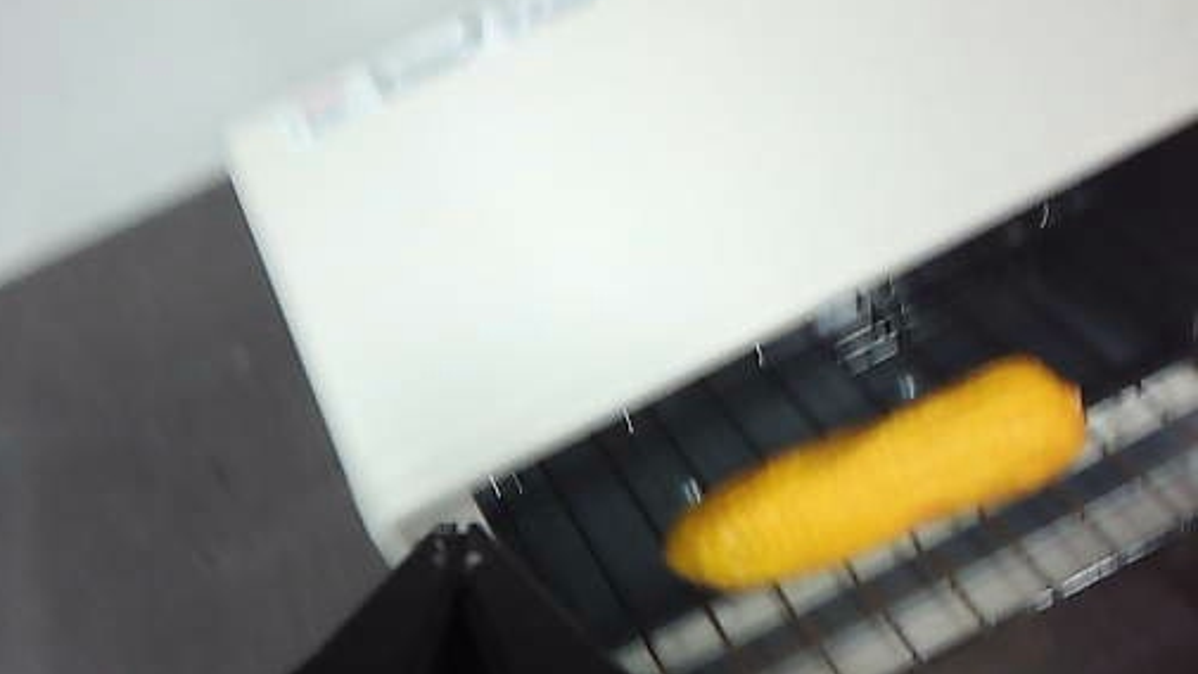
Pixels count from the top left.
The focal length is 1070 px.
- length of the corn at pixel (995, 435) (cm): 14.4
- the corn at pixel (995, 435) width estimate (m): 0.037
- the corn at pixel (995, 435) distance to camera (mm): 353
